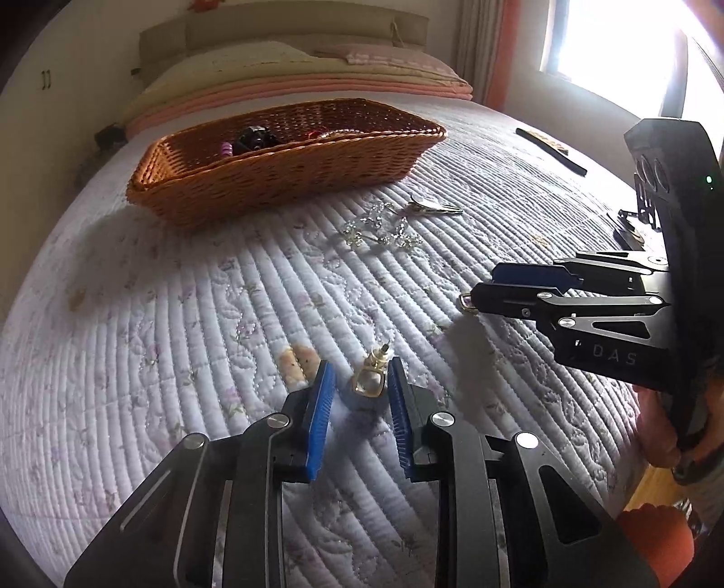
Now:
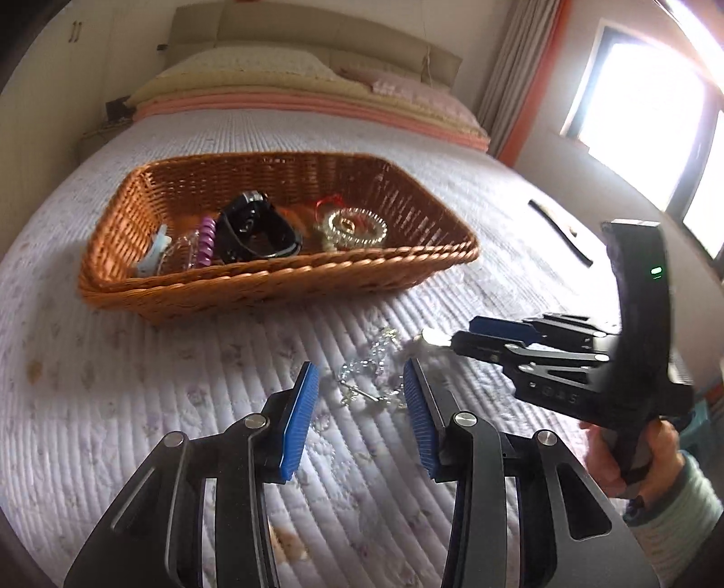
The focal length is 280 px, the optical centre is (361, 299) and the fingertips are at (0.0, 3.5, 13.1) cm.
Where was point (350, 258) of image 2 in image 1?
[335, 140]
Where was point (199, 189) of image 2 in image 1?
[210, 148]
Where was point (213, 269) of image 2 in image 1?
[235, 157]
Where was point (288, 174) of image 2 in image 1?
[282, 124]
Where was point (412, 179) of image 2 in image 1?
[387, 106]
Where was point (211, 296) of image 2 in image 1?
[233, 181]
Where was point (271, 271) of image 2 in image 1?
[276, 151]
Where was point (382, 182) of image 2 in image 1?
[363, 116]
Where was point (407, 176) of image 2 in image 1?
[383, 105]
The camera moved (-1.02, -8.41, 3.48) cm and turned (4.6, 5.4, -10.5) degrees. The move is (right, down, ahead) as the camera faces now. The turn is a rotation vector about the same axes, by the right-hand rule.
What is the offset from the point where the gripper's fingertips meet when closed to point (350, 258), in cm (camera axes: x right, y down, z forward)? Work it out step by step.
Match in image 1: (335, 140)
Lens distortion: too large to triangulate
Depth by eye ≈ 15.6 cm
Right of the camera = (x − centre x) × depth ÷ focal length = (350 − 361) × 15.6 ÷ 280 = -0.6 cm
Down from the camera = (y − centre y) × depth ÷ focal length = (258 − 299) × 15.6 ÷ 280 = -2.3 cm
Offset = (right, down, depth) − fingertips = (-0.6, -2.3, 15.6) − (0.0, 3.5, 13.1) = (-0.6, -5.8, 2.5) cm
Would closing now pinch that exact spot? no
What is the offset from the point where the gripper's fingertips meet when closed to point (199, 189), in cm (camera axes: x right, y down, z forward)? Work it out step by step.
Match in image 1: (210, 148)
Lens distortion: too large to triangulate
Depth by eye ≈ 22.6 cm
Right of the camera ≈ -16.0 cm
Down from the camera ≈ -10.9 cm
Offset = (right, down, depth) − fingertips = (-16.0, -10.9, 22.6) − (0.0, 3.5, 13.1) = (-16.0, -14.4, 9.5) cm
Would closing now pinch that exact spot? no
